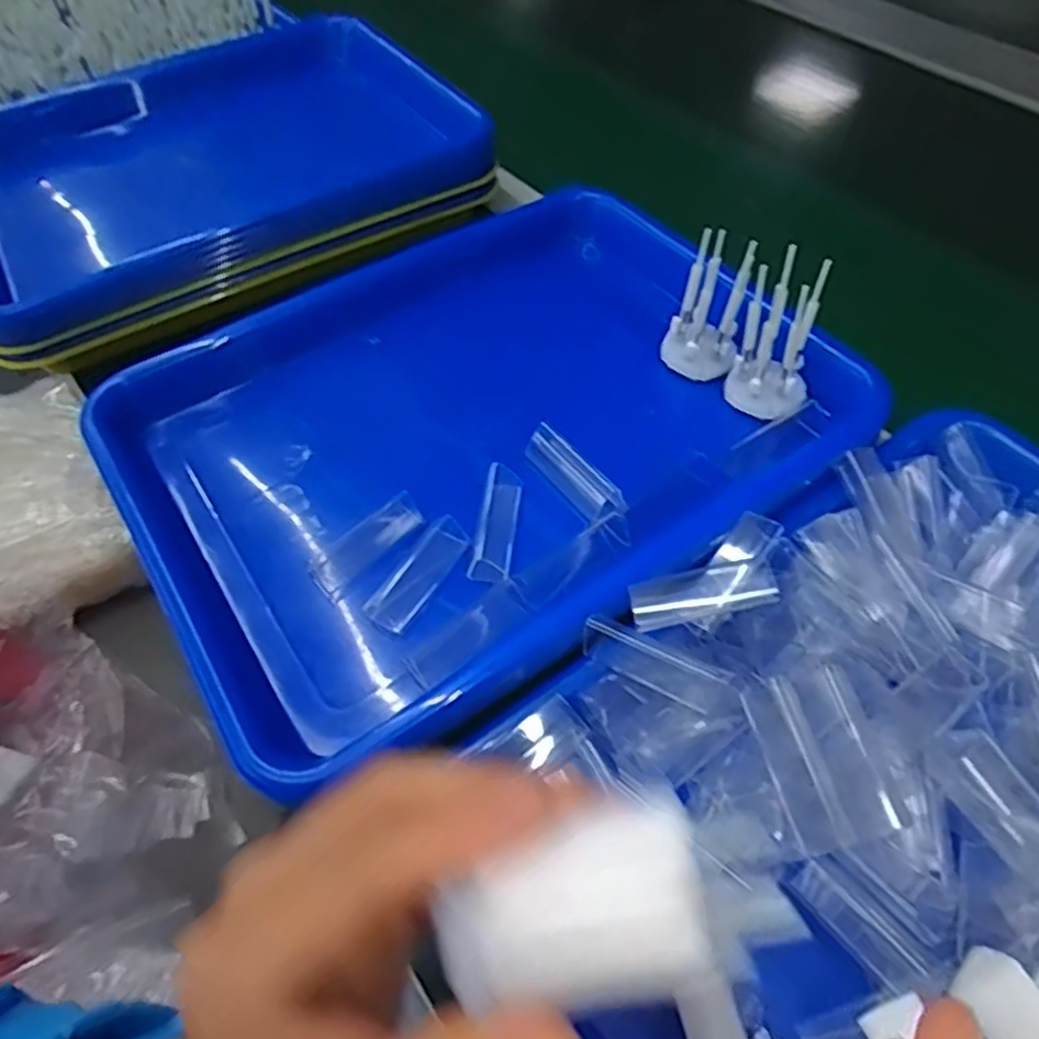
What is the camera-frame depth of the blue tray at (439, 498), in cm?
38.2
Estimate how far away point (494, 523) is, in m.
0.33
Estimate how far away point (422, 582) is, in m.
0.31
